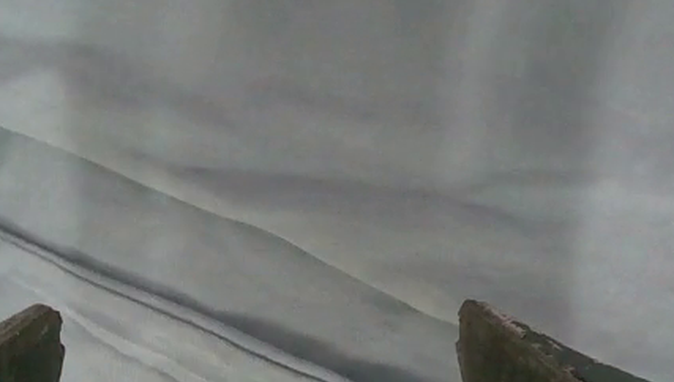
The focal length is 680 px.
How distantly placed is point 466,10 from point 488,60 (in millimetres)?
15

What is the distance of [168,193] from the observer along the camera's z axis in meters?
0.218

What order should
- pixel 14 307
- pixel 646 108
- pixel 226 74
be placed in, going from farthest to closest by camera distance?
pixel 14 307, pixel 226 74, pixel 646 108

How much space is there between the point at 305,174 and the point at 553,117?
0.071 metres

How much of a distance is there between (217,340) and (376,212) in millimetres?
67

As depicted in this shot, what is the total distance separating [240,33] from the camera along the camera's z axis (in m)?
0.210

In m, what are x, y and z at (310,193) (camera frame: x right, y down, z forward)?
(-0.009, 0.001, 0.208)

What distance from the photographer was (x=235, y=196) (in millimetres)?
213

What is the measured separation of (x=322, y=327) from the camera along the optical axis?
21.0cm

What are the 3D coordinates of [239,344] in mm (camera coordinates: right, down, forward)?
(-32, 50, 216)

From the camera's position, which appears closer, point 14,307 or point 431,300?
point 431,300

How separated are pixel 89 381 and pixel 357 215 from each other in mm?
113

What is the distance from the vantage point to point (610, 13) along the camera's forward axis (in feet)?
0.623

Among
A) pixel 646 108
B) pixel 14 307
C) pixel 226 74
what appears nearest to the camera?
pixel 646 108

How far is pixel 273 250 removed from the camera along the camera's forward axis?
0.694 feet

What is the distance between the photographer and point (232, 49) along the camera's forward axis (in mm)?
210

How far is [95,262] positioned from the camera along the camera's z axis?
22.5 cm

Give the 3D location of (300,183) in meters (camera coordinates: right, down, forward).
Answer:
(-0.012, -0.002, 0.209)

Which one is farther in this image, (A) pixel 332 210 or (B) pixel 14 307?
(B) pixel 14 307

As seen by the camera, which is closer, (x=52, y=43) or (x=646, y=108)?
(x=646, y=108)

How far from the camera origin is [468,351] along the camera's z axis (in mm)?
145

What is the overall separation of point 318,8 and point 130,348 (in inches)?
4.99

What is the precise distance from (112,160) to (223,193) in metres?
0.041
